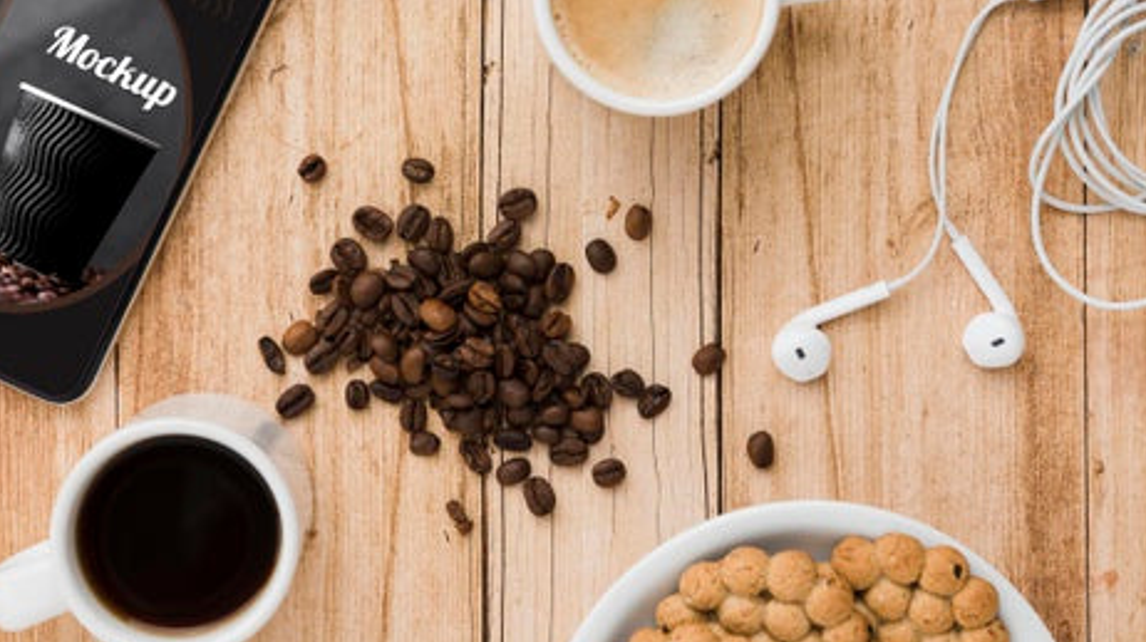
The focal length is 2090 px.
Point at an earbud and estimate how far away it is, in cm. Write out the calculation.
Location: (995, 323)
Edges: (963, 234), (1003, 368)
Size in the image = sqrt((1003 - 963)^2 + (368 - 234)^2) = 140 px
Actual size: about 3.8 cm
Depth = focal length * actual size / size in the image = 2090 * 3.8 / 140 = 56.7 cm
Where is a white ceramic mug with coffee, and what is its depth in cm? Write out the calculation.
Location: (167, 534)
Edges: (8, 630), (298, 457)
Size in the image = sqrt((298 - 8)^2 + (630 - 457)^2) = 338 px
Actual size: about 8.8 cm
Depth = focal length * actual size / size in the image = 2090 * 8.8 / 338 = 54.4 cm
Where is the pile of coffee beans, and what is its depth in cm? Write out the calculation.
Location: (465, 343)
Edges: (331, 254), (623, 467)
Size in the image = sqrt((623 - 331)^2 + (467 - 254)^2) = 361 px
Actual size: about 9.9 cm
Depth = focal length * actual size / size in the image = 2090 * 9.9 / 361 = 57.3 cm
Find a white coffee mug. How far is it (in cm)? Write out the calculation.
Location: (60, 561)
Edges: (8, 630), (293, 447)
Size in the image = sqrt((293 - 8)^2 + (630 - 447)^2) = 339 px
Actual size: about 8.6 cm
Depth = focal length * actual size / size in the image = 2090 * 8.6 / 339 = 53.0 cm
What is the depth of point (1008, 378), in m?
0.574
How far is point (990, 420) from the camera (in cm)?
57.5
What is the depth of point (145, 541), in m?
0.548
